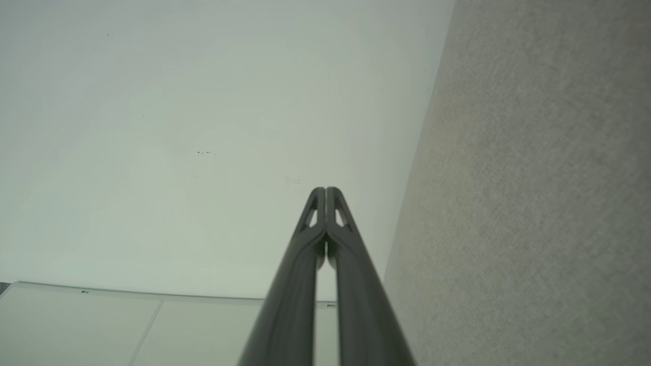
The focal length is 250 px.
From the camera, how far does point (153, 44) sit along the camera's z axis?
0.51m

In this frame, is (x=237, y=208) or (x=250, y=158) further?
(x=237, y=208)

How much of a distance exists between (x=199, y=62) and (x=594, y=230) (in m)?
0.64

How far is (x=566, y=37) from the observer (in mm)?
134

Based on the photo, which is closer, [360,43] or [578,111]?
[578,111]

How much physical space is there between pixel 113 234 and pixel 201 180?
0.46 meters

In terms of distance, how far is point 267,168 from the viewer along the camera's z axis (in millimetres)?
679

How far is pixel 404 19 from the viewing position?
46.6cm

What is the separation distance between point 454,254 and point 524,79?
0.17 meters

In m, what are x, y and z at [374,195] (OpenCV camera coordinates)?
(0.144, 0.044, 0.723)

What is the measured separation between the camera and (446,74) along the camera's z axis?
0.926ft

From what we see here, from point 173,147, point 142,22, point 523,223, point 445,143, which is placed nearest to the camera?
point 523,223

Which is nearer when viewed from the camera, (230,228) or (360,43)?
(360,43)

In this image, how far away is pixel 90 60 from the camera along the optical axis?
0.52 metres

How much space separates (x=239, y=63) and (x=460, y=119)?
0.46m

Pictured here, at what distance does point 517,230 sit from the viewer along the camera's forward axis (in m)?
0.17

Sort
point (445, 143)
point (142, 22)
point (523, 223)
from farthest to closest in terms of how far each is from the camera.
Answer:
point (142, 22), point (445, 143), point (523, 223)

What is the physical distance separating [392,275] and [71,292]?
115.5 centimetres

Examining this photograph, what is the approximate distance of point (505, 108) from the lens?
0.599ft

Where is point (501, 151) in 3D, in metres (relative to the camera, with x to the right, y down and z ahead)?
(0.136, -0.022, 0.187)

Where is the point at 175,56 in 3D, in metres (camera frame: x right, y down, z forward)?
(-0.318, -0.265, 0.520)

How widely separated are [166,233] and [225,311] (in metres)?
0.35

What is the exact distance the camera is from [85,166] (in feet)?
2.25
